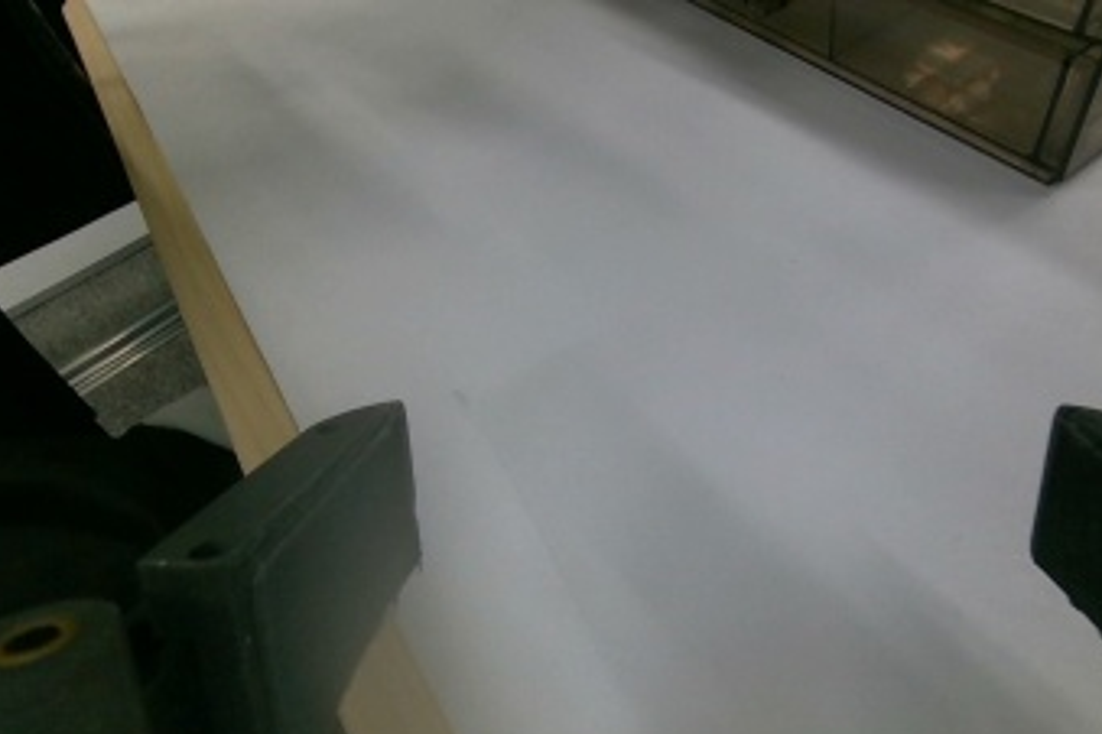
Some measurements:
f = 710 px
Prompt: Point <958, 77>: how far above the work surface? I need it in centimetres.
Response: 1.8

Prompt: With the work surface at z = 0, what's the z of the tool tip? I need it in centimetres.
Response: 4.0

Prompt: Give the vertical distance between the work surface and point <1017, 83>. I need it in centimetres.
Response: 2.3

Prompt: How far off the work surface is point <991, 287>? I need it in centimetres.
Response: 0.0

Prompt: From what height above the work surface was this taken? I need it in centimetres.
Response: 13.8

